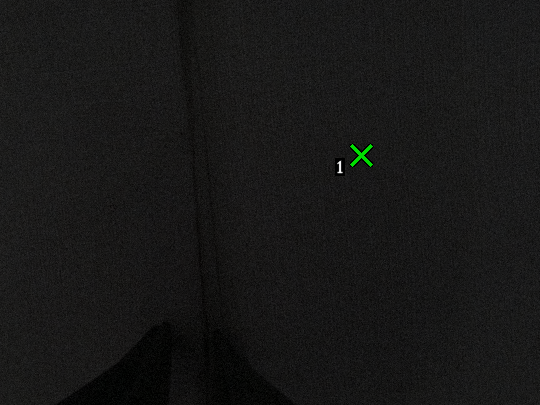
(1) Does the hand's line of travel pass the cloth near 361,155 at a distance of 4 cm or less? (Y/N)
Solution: N
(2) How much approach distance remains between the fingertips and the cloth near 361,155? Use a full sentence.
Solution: The axial distance from the jaws to the cloth near 361,155 is 3.6 cm.
